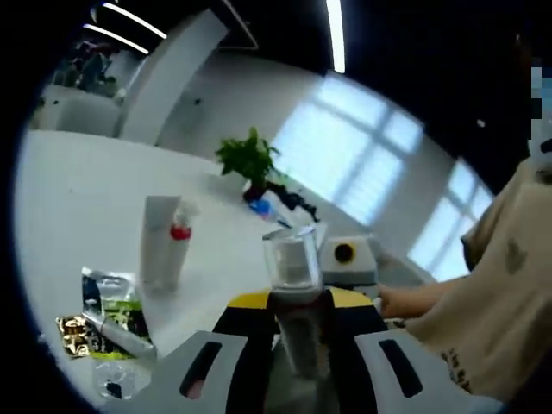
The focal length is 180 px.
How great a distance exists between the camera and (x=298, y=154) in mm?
2266

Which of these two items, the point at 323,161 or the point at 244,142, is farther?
the point at 323,161

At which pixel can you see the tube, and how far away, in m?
(156, 234), 0.201 m

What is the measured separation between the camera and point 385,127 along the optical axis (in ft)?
6.569

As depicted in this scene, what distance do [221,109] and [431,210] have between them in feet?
11.139

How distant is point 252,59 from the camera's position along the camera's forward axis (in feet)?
7.236

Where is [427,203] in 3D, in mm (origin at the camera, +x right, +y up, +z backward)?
(1775, 108, -1960)

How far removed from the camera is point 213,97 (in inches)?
92.87

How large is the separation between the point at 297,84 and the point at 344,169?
4.666 feet

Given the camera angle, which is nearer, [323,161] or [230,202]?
[230,202]

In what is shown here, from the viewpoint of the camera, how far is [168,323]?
0.673ft

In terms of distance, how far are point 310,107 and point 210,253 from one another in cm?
233.2

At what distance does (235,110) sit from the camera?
233.1cm

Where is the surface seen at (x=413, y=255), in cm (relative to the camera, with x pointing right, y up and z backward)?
(163.3, -59.4, -205.9)

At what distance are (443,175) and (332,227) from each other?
1.773 metres

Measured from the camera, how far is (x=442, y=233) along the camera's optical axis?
6.291ft

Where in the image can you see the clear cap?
(291, 257)

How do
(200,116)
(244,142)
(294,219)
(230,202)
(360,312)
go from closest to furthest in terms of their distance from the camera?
1. (360,312)
2. (230,202)
3. (244,142)
4. (294,219)
5. (200,116)

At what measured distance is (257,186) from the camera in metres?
1.016
